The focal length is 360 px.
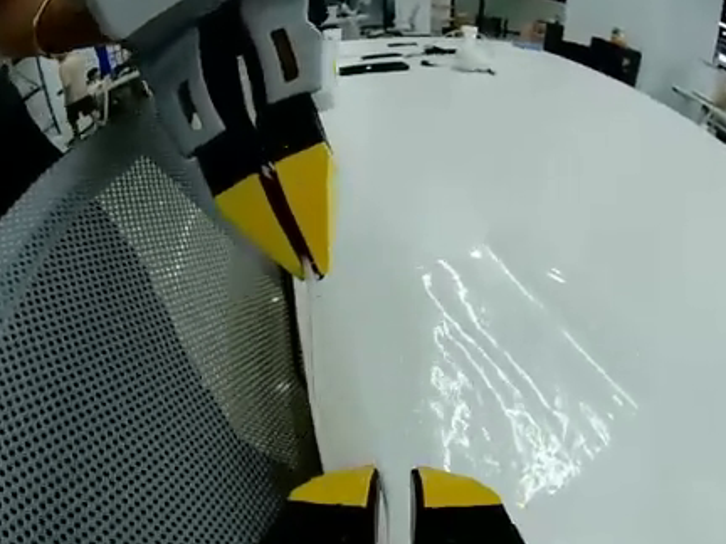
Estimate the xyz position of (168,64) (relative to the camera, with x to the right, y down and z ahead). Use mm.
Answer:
(-85, -90, 117)

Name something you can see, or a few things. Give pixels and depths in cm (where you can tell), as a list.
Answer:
- clear resealable bag (516, 370)
- white table (609, 151): 41.6 cm

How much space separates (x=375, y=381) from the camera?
0.193m

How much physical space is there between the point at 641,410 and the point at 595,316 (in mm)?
77

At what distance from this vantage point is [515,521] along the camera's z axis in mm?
127

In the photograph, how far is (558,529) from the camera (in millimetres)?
118

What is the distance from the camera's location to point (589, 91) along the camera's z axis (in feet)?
2.340

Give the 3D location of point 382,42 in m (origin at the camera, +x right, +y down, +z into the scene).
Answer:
(0.056, -0.899, 1.172)

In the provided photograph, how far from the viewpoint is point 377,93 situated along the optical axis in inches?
23.53

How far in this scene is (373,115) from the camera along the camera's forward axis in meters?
0.503

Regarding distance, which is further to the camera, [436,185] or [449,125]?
[449,125]

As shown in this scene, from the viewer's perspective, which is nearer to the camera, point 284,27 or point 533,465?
point 284,27

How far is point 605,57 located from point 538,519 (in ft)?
9.144

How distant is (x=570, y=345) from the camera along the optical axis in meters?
0.196

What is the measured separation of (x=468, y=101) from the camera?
552 mm

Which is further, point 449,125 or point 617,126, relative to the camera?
point 617,126

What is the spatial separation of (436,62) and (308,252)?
89.5 centimetres

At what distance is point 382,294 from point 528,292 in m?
0.104
